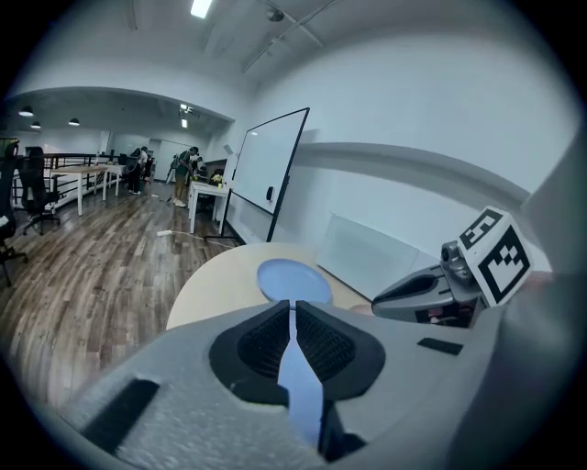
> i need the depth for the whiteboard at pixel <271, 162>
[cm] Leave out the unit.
111.7
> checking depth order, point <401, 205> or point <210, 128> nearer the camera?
point <401, 205>
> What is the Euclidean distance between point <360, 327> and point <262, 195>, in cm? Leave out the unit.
123.3
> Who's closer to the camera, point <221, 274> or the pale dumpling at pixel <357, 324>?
pale dumpling not found
